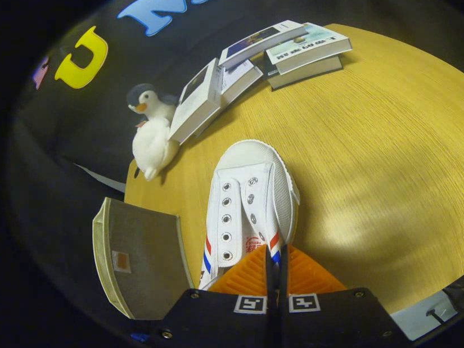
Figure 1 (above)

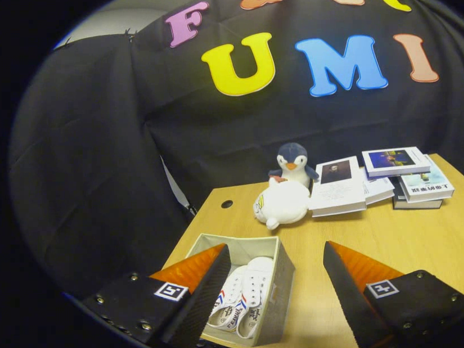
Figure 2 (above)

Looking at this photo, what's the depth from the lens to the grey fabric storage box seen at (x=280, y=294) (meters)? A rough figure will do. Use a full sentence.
The z-distance from the camera to the grey fabric storage box seen at (x=280, y=294) is 0.27 m.
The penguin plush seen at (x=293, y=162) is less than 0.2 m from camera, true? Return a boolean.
false
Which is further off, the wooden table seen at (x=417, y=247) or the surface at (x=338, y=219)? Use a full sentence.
Checking the wooden table seen at (x=417, y=247) against the surface at (x=338, y=219), the farther from the camera turns out to be the surface at (x=338, y=219).
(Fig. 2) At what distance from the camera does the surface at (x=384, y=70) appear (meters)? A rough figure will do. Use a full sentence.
The distance between the lens and the surface at (x=384, y=70) is 0.44 m.
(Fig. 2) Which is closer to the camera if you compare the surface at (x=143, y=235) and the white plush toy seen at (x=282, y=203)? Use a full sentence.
Comparing the surface at (x=143, y=235) and the white plush toy seen at (x=282, y=203), the smaller distance from the camera belongs to the white plush toy seen at (x=282, y=203).
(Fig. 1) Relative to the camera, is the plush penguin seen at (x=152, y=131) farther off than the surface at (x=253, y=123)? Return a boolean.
true
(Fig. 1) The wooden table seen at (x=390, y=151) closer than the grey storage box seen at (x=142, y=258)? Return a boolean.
true
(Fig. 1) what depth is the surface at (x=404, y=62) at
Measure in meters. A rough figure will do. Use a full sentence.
The camera sees the surface at (x=404, y=62) at a depth of 0.16 m.
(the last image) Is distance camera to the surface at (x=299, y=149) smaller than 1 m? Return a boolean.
true
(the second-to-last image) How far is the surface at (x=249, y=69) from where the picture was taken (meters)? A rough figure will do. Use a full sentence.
Measured from the camera, the surface at (x=249, y=69) is 0.34 m away.
